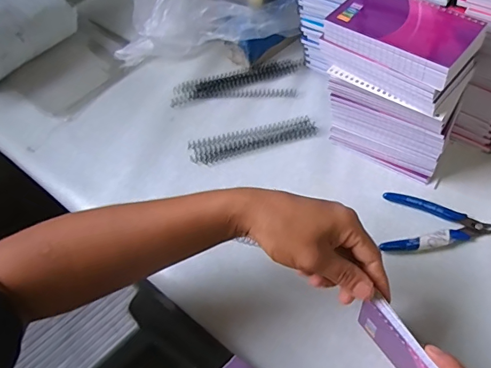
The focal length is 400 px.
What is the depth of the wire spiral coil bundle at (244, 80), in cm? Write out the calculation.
Endpoints: (171, 100), (295, 91)
True size ≈ 18.0 cm
Apparent size = √((295 − 171)² + (100 − 91)²) = 124 px
Distance = focal length × true size ÷ apparent size = 400 × 18.0 ÷ 124 = 58.1 cm
